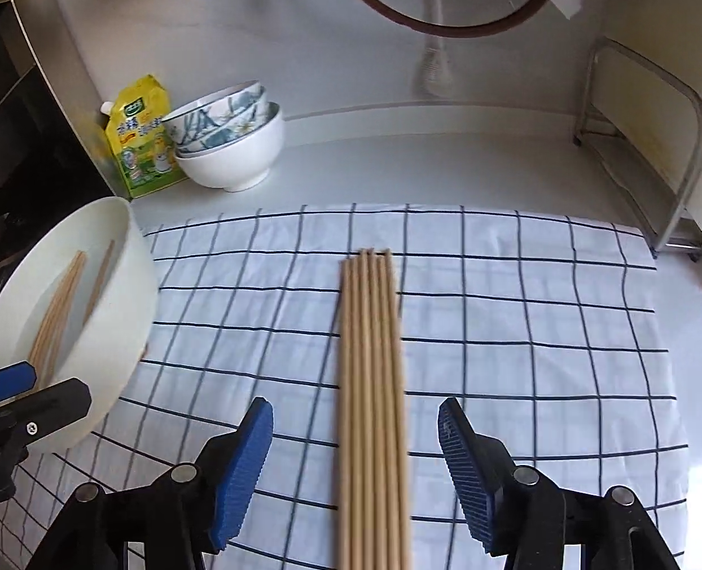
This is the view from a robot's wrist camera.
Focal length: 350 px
which nearer the point at [276, 263] vs the point at [149, 130] - the point at [276, 263]
which nearer the point at [242, 216] vs the point at [182, 366] - the point at [182, 366]
which nearer the point at [201, 479] vs the point at [174, 83] - the point at [201, 479]
the point at [213, 200] range from camera - 40.4 centimeters
range the point at [242, 216] to the point at [149, 130] - 25.8 centimeters
the point at [276, 263] ↔ the point at [182, 366] distance - 11.9 centimeters
